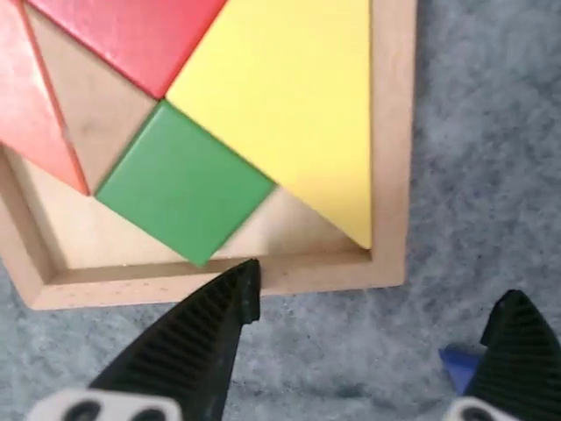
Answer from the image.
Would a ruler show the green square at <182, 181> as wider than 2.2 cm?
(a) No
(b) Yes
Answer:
(b)
